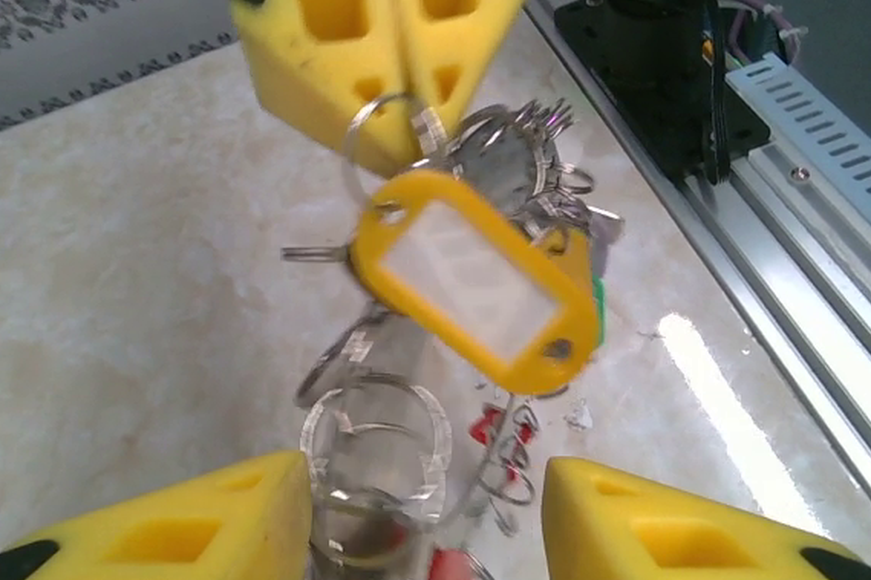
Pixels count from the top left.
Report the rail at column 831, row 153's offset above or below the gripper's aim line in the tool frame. down 27 millimetres
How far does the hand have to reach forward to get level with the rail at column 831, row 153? 291 millimetres
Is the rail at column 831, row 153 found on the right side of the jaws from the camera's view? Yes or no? yes
